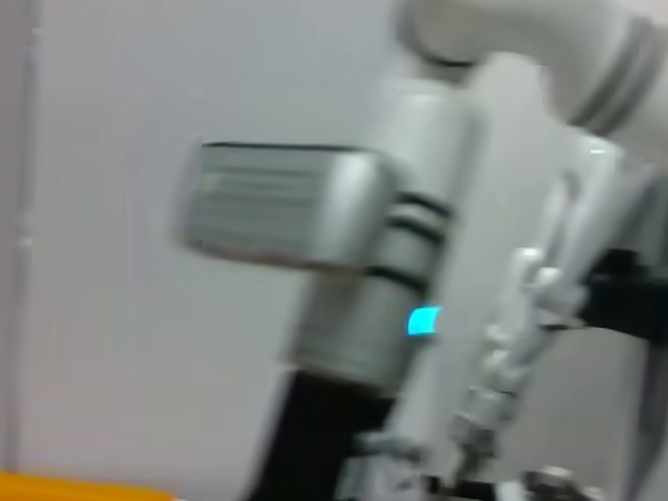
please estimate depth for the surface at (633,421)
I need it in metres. About 2.10 metres.
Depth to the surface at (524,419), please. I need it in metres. About 2.79 metres.
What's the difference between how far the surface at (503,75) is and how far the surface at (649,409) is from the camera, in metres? About 0.58 metres.
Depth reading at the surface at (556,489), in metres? About 2.15 metres.
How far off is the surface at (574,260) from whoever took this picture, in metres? About 1.90 metres.
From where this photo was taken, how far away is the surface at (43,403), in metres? About 0.88 metres.
